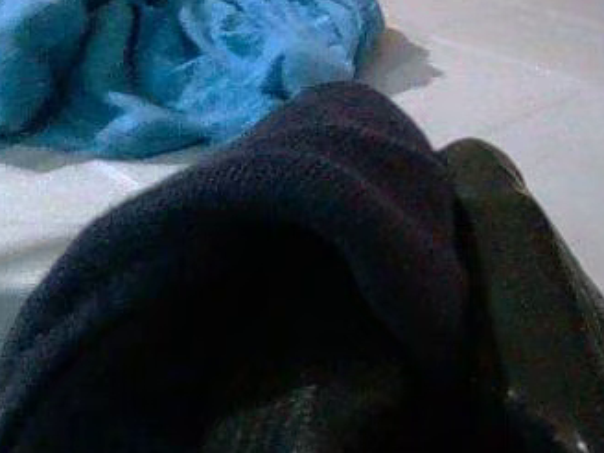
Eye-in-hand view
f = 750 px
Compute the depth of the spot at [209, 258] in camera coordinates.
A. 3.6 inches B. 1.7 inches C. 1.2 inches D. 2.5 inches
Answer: D
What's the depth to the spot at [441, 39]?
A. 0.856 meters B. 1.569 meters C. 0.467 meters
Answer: C
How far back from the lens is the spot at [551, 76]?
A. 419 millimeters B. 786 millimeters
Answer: A
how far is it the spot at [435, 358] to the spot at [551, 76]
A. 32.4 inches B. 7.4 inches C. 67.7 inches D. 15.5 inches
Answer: D
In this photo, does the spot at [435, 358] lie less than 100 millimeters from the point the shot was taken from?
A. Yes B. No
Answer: A
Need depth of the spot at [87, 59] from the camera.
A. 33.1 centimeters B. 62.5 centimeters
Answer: A
